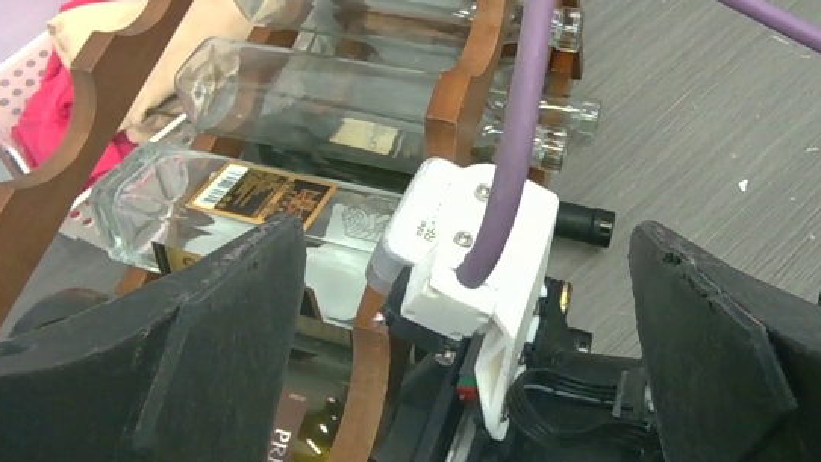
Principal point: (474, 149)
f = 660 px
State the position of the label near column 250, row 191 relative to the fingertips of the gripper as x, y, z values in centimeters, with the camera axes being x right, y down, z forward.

[-12.5, 0.6, 22.3]

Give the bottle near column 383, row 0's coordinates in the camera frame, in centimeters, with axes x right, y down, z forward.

[-6.5, -10.6, 46.4]

